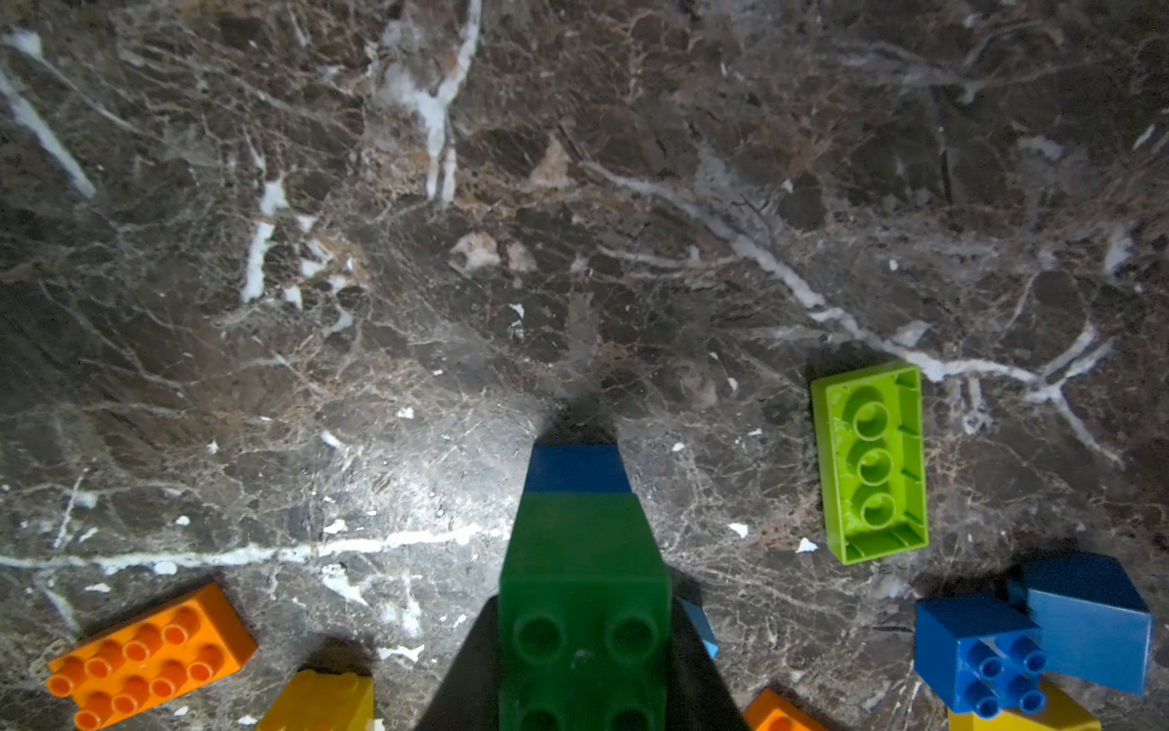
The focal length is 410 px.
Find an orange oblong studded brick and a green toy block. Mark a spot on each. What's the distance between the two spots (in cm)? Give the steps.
Orange oblong studded brick: at (184, 646), depth ≈ 15.2 cm
Green toy block: at (866, 404), depth ≈ 14.0 cm
Difference across the image ≈ 25.9 cm
Depth difference = 15.2 - 14.0 = 1.2 cm
Straight-line distance = √(difference across the image² + depth difference²) = √(25.9² + 1.2²) = 25.9 cm
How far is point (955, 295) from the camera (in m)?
0.147
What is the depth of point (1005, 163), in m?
0.139
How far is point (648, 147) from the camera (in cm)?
13.5
